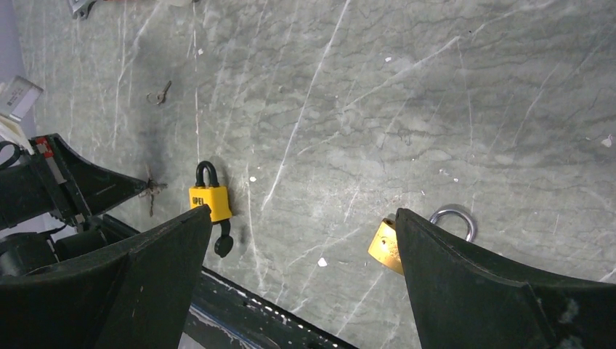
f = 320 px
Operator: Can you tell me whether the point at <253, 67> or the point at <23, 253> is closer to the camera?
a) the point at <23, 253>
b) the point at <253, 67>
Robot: b
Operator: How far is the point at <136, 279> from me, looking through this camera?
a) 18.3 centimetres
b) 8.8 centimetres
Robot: b
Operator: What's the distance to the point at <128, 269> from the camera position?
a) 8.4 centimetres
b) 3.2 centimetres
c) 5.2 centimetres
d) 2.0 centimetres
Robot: a
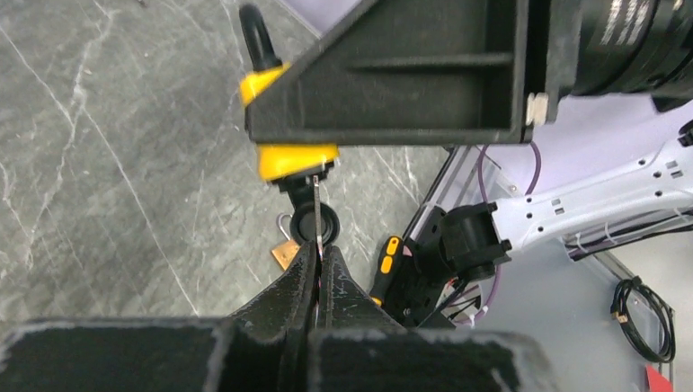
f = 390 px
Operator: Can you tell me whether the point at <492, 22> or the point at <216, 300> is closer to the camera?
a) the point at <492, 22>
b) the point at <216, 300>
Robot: a
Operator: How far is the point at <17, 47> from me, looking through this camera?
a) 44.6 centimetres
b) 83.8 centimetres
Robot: a
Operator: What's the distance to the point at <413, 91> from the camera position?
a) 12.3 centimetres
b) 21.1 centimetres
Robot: a
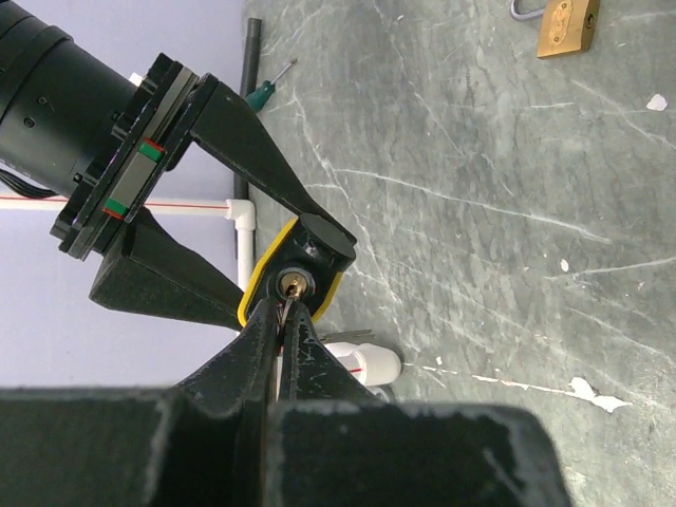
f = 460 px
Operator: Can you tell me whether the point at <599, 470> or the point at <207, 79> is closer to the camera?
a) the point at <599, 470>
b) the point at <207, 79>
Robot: b
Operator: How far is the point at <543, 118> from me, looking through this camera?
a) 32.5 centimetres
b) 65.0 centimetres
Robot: a
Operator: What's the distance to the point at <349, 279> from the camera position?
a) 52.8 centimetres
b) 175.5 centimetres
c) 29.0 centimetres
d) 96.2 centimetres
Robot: a
